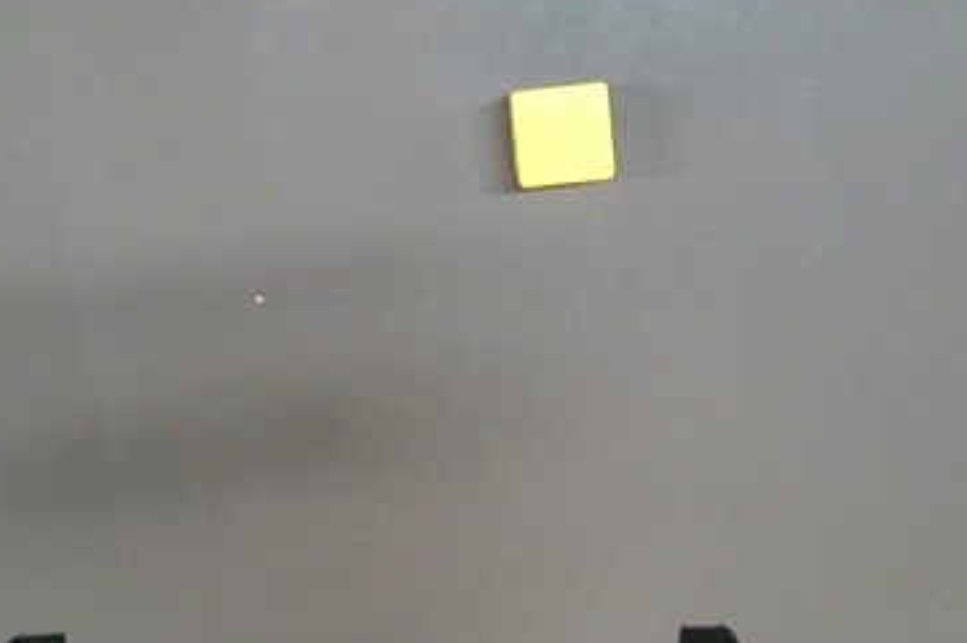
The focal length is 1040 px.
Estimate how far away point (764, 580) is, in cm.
61.0
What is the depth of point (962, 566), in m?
0.604
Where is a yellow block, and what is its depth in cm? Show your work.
Position in the image: (563, 135)
Opposite edges: (512, 140), (613, 130)
Size in pixels = sqrt((613 - 512)^2 + (140 - 130)^2) = 101 px
True size ≈ 5.2 cm
Distance from the camera = focal length * true size / size in pixels = 1040 * 5.2 / 101 = 53.5 cm
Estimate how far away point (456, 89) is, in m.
0.571
